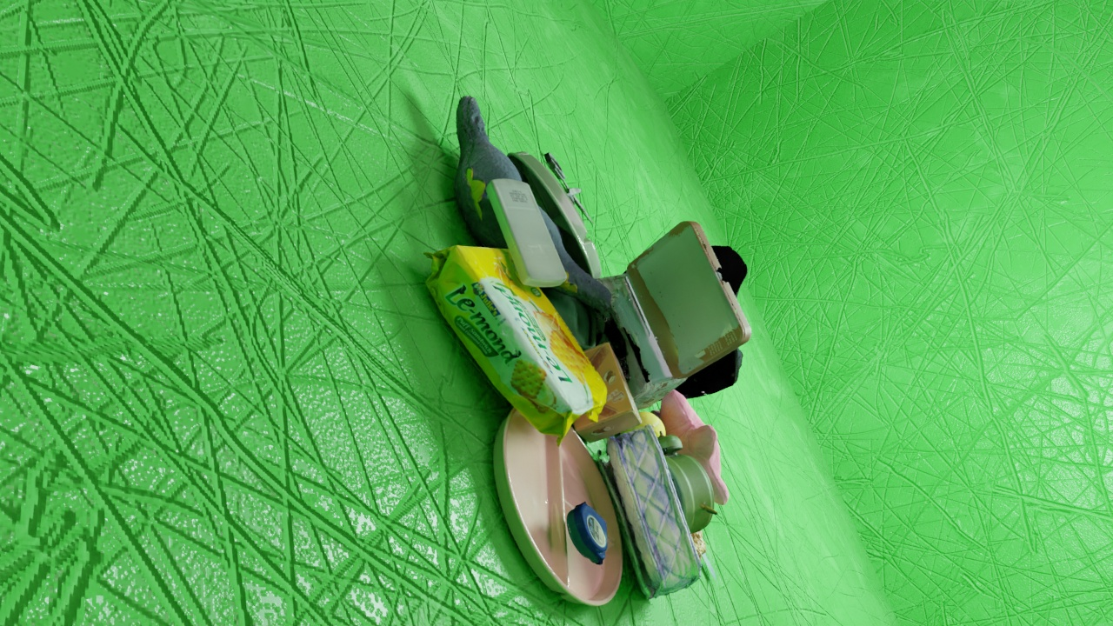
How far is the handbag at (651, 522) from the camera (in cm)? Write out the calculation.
Opposite edges: (622, 433), (675, 592)
Real span across the view ≈ 20.3 cm
Apparent span = √((675 − 622)² + (592 − 433)²) = 168 px
Focal length ≈ 800 px
Depth = focal length × real span ÷ apparent span = 800 × 20.3 ÷ 168 = 96.7 cm
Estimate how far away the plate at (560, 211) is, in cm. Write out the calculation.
Opposite edges: (521, 151), (600, 277)
Real span across the view ≈ 21.4 cm
Apparent span = √((600 − 521)² + (277 − 151)²) = 149 px
Depth = focal length × real span ÷ apparent span = 800 × 21.4 ÷ 149 = 114.9 cm
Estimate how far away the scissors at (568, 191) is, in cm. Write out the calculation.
Opposite edges: (544, 153), (591, 219)
Real span across the view ≈ 15.6 cm
Apparent span = √((591 − 544)² + (219 − 153)²) = 81 px
Depth = focal length × real span ÷ apparent span = 800 × 15.6 ÷ 81 = 154.1 cm
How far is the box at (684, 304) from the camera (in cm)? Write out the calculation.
Opposite edges: (607, 334), (725, 267)
Real span across the view ≈ 18.4 cm
Apparent span = √((725 − 607)² + (334 − 267)²) = 136 px
Depth = focal length × real span ÷ apparent span = 800 × 18.4 ÷ 136 = 108.2 cm
